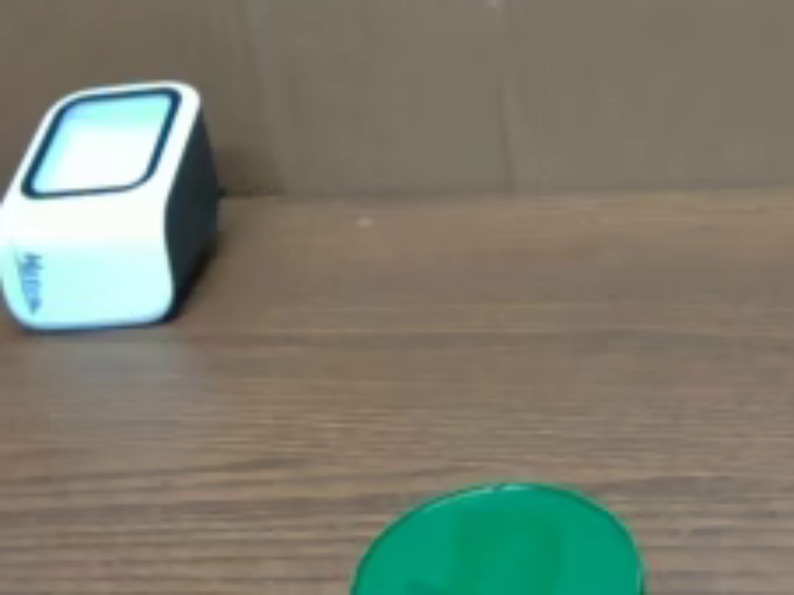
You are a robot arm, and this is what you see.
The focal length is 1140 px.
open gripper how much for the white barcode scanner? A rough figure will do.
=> 4 inches
